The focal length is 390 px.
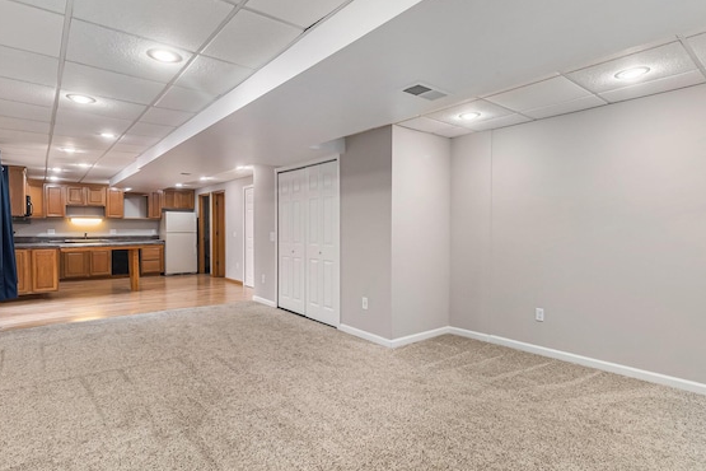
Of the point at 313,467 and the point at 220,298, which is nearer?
the point at 313,467

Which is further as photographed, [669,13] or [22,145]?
[22,145]

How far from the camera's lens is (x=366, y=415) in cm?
260

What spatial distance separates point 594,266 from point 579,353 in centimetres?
81

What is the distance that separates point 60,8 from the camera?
2133 mm

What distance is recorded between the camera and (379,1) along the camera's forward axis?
1962mm

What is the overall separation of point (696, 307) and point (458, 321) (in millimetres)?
2162

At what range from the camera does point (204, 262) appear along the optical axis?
10.4m

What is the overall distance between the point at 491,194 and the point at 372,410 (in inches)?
107

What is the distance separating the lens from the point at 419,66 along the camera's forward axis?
96.3 inches

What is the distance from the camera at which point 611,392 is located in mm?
2988

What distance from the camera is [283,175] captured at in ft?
19.6

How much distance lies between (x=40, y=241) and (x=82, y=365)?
6.86m

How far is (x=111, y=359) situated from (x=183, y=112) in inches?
98.2

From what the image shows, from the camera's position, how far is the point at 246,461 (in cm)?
207

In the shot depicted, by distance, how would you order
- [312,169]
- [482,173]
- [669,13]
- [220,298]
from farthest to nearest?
[220,298] > [312,169] > [482,173] > [669,13]

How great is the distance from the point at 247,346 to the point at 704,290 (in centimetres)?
399

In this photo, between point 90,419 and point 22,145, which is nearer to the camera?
point 90,419

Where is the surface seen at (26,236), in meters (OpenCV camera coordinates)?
(-7.26, 0.02, 8.68)

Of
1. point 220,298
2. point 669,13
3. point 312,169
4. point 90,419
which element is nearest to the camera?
point 669,13

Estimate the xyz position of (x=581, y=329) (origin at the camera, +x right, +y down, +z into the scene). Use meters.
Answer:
(2.10, 0.86, 3.62)

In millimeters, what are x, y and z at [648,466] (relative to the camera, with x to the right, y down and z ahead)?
(1549, 1213, 2056)

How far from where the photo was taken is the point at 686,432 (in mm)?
2408
